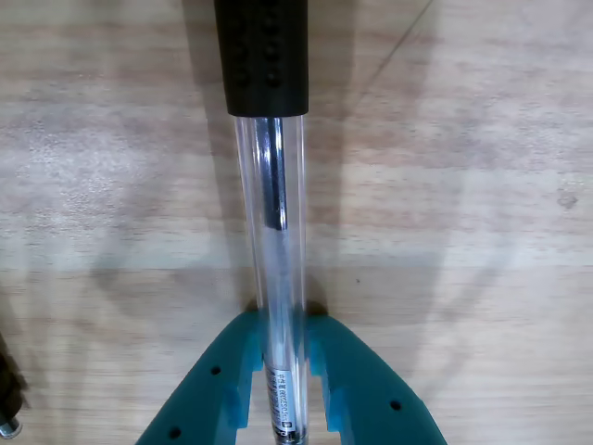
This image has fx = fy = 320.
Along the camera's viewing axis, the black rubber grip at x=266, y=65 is 8 centimetres out.
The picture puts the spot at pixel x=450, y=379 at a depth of 16 centimetres.
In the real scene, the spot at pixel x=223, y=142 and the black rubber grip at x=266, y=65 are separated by 3 centimetres, point to point.
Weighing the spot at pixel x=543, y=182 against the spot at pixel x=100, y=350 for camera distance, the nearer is the spot at pixel x=543, y=182.
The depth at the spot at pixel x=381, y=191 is 11 centimetres.
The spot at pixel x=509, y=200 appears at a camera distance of 11 centimetres.
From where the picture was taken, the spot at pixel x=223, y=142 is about 10 centimetres away.
